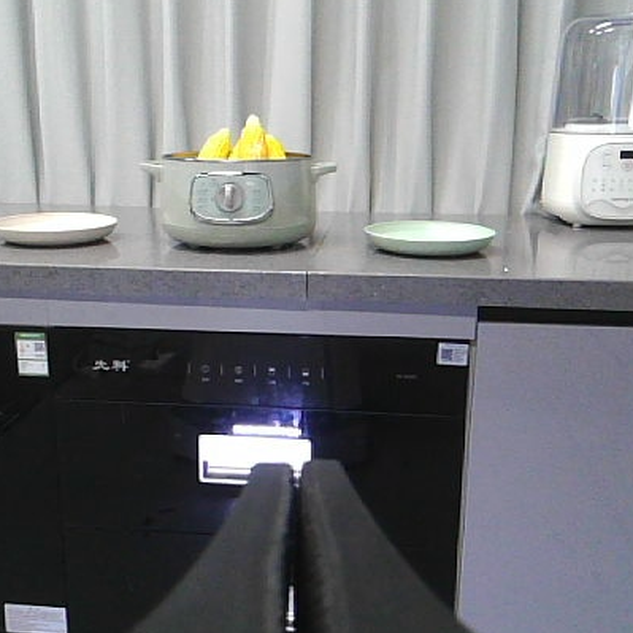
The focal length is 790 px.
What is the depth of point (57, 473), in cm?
116.4
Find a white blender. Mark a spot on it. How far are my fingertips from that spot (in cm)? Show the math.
Where the fingertips would meet: at (297, 521), depth ≈ 12.0 cm
White blender: at (606, 126), depth ≈ 141.1 cm
Ahead = object depth - fingertip depth = 141.1 - 12.0 = 129.1 cm
Right of the fingertips ≈ 55.0 cm
Down from the fingertips ≈ -38.4 cm
Distance = √(ahead² + right² + down²) = √(129.1² + 55.0² + (-38.4)²) = 145.5 cm
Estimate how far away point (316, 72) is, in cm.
161.3
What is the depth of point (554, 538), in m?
1.097
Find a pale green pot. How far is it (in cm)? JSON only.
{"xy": [232, 200], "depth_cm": 117.4}
